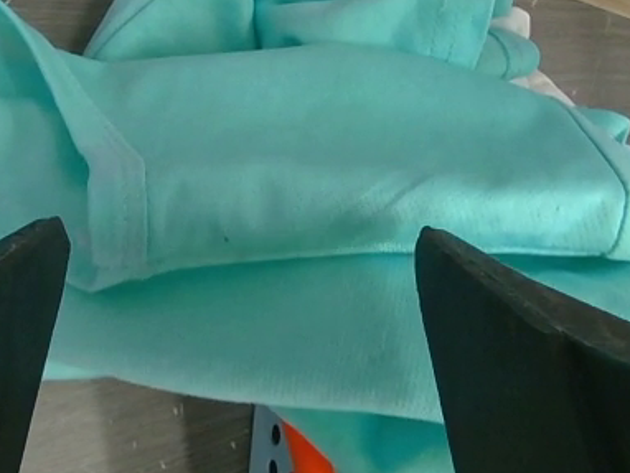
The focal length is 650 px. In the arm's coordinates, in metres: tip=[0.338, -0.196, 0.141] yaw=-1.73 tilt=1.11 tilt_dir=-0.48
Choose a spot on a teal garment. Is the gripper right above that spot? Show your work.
Teal garment: at (287, 99)
Spot straight below the gripper: (216, 238)
Error right in the picture ≈ 0.035 m
Error up in the picture ≈ 0.043 m
Picture right, in the arm's axes = (cos(yaw), sin(yaw)) = (cos(-1.73), sin(-1.73)) = (-0.159, -0.987)
Picture up, in the arm's axes = (-sin(yaw), cos(yaw)) = (0.987, -0.159)
Move = error right × picture right + error up × picture up = 0.035 × (-0.159, -0.987) + 0.043 × (0.987, -0.159) = (0.037, -0.041) m
Target = tip + move = (0.338, -0.196) + (0.037, -0.041) = (0.375, -0.237) m
Distance to move = √(0.037² + (-0.041)²) = 0.055 m
Lined up (within 0.02 m)? 0.055 ≥ 0.02, so no
